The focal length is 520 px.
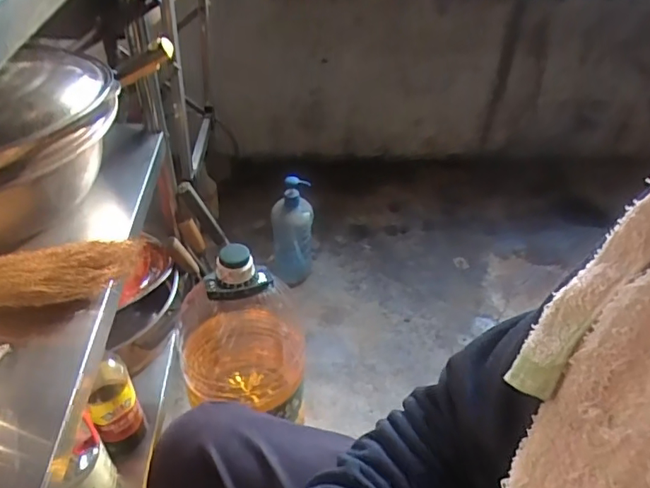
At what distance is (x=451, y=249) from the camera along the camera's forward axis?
1.435 m

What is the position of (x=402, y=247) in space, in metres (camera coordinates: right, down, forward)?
(0.209, 0.009, 1.411)

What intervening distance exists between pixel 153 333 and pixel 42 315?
0.999ft

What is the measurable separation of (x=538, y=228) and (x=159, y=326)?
1280 millimetres

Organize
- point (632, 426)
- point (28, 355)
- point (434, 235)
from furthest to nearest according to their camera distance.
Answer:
point (434, 235), point (28, 355), point (632, 426)

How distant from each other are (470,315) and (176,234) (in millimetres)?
701

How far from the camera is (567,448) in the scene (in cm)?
23.9

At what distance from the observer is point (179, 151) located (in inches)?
43.37

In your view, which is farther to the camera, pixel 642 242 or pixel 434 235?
pixel 434 235

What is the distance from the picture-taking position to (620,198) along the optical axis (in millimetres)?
2206

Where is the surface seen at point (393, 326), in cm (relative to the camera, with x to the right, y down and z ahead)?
(15.6, 18.9, 120.0)

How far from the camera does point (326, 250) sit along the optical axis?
4.594 feet

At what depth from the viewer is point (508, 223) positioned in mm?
1629

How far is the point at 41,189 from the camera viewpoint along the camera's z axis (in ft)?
2.017

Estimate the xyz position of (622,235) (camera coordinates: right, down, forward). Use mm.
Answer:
(138, -4, 242)

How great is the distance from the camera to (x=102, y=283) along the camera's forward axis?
0.586 meters

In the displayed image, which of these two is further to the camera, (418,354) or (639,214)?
(418,354)

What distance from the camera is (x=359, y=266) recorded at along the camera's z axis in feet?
4.413

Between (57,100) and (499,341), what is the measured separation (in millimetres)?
529

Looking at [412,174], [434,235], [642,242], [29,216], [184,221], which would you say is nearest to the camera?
[642,242]

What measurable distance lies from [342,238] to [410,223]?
21.1cm

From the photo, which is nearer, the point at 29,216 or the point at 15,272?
the point at 15,272

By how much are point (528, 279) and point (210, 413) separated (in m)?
1.071
